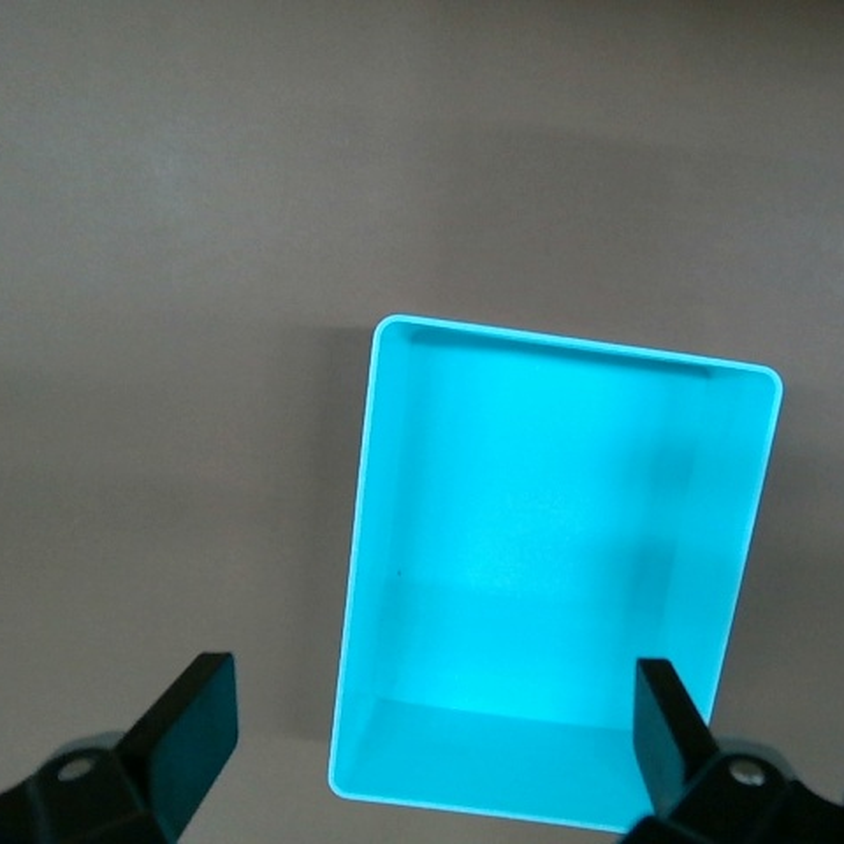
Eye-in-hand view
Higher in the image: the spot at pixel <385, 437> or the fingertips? the spot at pixel <385, 437>
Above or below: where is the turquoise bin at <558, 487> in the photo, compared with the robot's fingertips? above
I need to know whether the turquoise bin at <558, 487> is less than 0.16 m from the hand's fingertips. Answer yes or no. no
